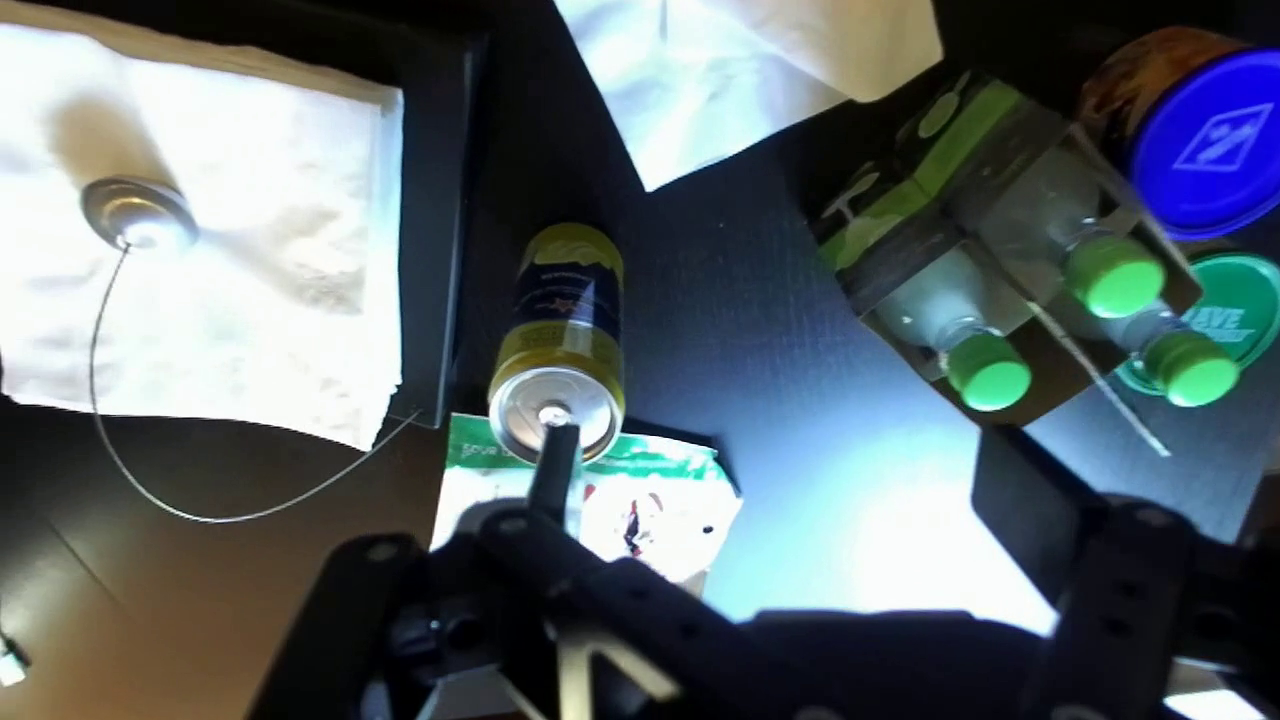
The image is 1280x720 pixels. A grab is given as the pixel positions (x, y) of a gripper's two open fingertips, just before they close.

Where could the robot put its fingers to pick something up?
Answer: [[473, 362], [646, 381]]

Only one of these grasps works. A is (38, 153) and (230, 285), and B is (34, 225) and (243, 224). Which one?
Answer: B

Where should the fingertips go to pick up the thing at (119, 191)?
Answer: [[52, 226], [222, 209]]

